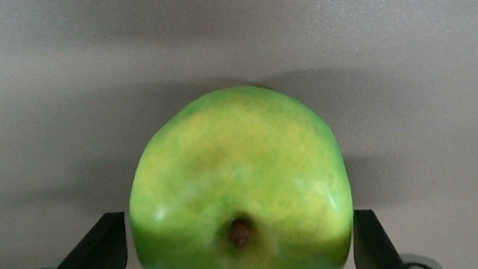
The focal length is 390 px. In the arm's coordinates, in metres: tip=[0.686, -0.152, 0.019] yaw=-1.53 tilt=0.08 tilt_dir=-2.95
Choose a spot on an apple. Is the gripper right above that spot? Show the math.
Apple: at (240, 191)
Going straight down, the gripper lands at: (239, 218)
Offset right in the image ≈ 0.002 m
Offset up in the image ≈ 0.033 m
Image right, in the arm's axes = (cos(yaw), sin(yaw)) = (cos(-1.53), sin(-1.53)) = (0.041, -0.999)
Image up, in the arm's axes = (-sin(yaw), cos(yaw)) = (0.999, 0.041)
Move = offset right × image right + offset up × image up = 0.002 × (0.041, -0.999) + 0.033 × (0.999, 0.041) = (0.033, -0.001) m
Target = tip + move = (0.686, -0.152) + (0.033, -0.001) = (0.719, -0.153) m
Distance to move = √(0.033² + (-0.001)²) = 0.033 m
Lined up (within 0.02 m)? 0.033 ≥ 0.02, so no
